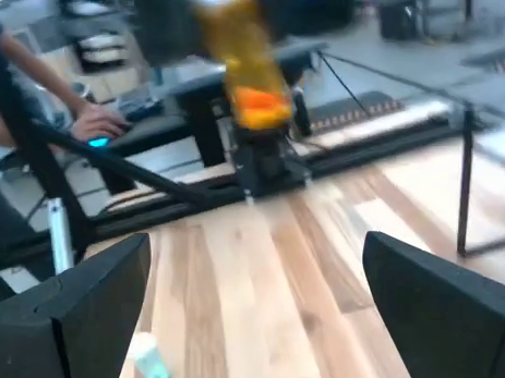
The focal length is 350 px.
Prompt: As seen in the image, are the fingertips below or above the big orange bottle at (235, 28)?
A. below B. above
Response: A. below

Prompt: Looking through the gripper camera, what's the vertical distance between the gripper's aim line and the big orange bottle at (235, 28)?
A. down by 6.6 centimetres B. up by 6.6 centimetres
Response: B. up by 6.6 centimetres

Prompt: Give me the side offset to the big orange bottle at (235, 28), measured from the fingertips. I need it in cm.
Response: left by 0.7 centimetres

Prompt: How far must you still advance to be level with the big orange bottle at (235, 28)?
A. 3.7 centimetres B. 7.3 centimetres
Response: B. 7.3 centimetres

